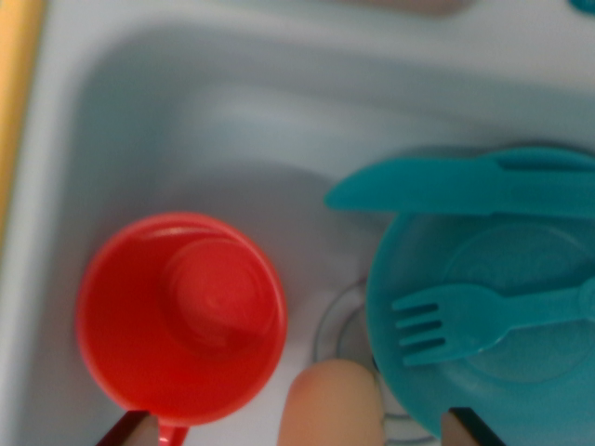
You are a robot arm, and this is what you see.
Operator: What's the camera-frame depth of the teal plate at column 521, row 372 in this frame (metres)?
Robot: About 0.18 metres.
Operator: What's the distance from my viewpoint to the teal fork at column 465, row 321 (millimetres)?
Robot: Its depth is about 181 millimetres.
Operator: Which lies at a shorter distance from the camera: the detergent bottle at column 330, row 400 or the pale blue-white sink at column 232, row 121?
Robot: The detergent bottle is closer.
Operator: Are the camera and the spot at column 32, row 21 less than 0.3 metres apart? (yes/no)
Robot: yes
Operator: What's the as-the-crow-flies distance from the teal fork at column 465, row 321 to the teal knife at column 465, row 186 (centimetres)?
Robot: I'd say 4 centimetres.
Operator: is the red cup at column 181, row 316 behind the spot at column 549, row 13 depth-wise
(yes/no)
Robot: yes
